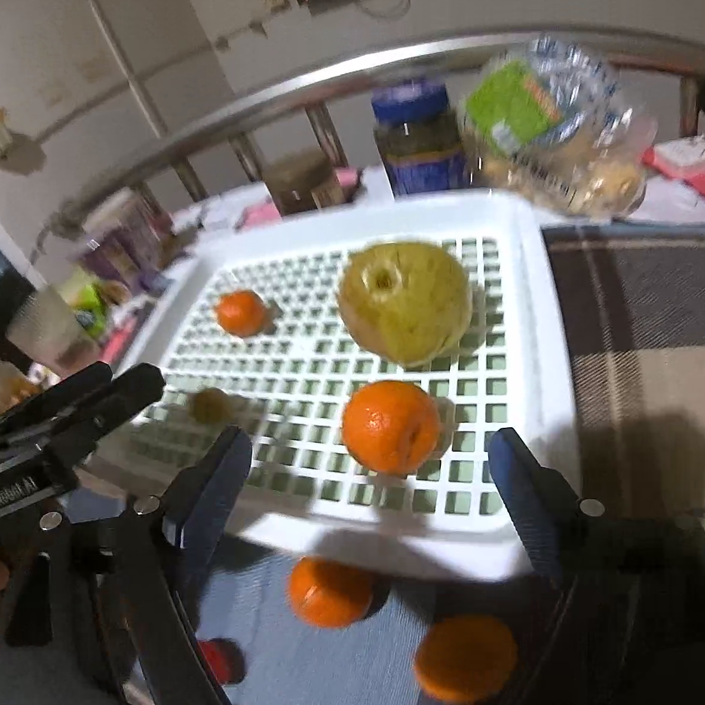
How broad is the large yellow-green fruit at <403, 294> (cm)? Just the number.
7
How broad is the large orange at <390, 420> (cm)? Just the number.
4
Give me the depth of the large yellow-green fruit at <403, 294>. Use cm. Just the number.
16
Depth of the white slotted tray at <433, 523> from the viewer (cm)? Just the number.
15
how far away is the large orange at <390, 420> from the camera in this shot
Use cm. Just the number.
15
